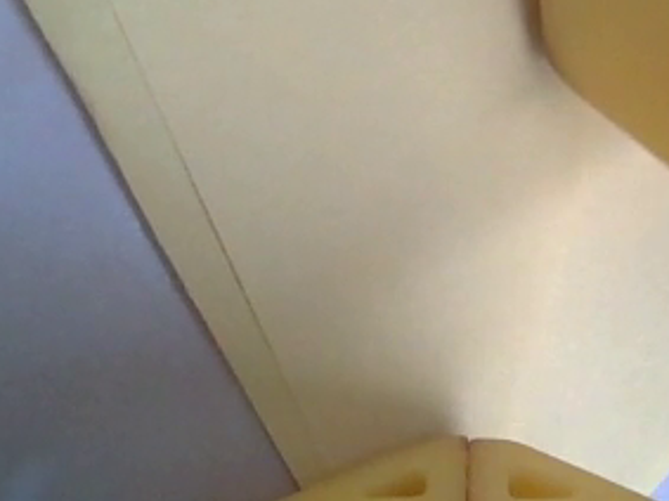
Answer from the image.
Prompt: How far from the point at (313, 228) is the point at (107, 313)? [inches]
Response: 0.7 inches

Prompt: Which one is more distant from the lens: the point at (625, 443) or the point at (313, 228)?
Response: The point at (625, 443)

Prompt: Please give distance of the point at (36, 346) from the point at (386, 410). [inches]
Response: 1.3 inches

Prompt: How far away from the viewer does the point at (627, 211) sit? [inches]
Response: 4.1 inches

